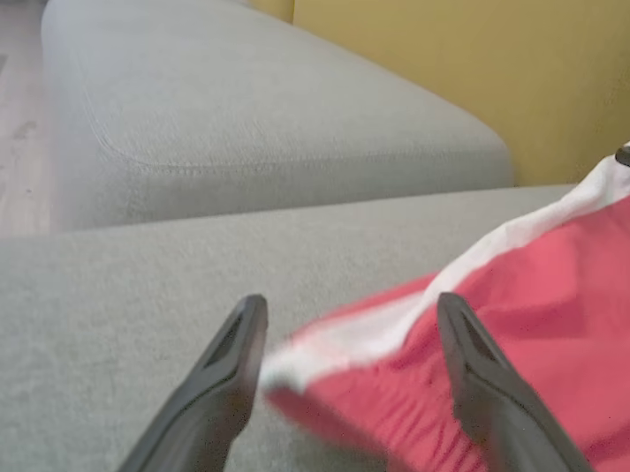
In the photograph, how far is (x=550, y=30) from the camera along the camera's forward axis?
23.96 inches

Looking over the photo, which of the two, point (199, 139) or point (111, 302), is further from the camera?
point (199, 139)

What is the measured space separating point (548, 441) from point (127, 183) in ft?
1.322

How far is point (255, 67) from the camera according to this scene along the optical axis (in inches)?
24.17

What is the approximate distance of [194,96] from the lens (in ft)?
1.609

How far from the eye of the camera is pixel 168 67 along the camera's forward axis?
0.565 metres

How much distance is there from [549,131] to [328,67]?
34.7cm

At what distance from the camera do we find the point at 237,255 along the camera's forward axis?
218 mm

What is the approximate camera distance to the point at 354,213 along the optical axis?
280 millimetres

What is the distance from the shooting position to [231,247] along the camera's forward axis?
226 mm

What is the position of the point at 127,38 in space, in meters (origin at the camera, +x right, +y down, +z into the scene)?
(-0.275, -0.291, 0.679)

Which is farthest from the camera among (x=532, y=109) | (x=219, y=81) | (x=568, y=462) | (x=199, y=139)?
(x=532, y=109)

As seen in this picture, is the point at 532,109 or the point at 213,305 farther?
the point at 532,109

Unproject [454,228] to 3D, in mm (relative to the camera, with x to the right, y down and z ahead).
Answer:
(90, -5, 273)

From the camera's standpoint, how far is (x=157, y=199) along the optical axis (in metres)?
0.401

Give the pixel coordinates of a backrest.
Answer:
(518, 34)

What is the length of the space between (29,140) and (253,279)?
1.235m

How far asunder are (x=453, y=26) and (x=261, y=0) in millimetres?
1004
